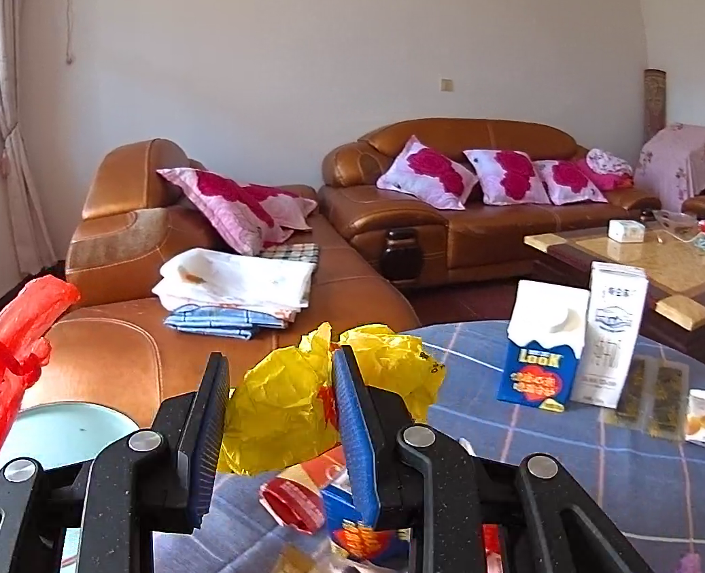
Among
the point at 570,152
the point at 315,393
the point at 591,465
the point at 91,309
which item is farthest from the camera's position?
the point at 570,152

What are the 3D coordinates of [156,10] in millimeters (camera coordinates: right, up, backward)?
(-1188, 1773, -2044)

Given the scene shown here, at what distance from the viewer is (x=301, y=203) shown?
6.978ft

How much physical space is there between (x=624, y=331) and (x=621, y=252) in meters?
1.296

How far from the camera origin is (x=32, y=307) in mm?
200

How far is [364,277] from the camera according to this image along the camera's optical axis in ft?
4.294

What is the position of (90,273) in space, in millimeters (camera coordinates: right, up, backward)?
(-791, 31, -1102)

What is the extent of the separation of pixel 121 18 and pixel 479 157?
2488mm

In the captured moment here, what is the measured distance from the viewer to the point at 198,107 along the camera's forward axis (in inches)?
92.96

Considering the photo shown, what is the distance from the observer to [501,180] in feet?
7.746

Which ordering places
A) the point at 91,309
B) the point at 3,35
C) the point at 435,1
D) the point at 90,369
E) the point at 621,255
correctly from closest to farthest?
the point at 90,369
the point at 91,309
the point at 621,255
the point at 3,35
the point at 435,1

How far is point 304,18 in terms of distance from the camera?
7.666ft

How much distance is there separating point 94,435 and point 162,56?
8.464ft

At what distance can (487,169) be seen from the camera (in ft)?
7.964

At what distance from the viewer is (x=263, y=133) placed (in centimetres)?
254.0

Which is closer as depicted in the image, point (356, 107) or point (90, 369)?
point (90, 369)

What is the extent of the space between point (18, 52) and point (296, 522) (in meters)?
2.976

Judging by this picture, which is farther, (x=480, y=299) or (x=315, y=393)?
(x=480, y=299)

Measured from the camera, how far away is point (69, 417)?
0.365 metres

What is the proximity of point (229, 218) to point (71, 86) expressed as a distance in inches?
69.69

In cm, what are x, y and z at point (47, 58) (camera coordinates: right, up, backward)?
(-193.3, 149.7, -190.2)

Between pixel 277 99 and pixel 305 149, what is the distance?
1.261ft

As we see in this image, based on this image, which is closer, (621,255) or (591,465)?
(591,465)
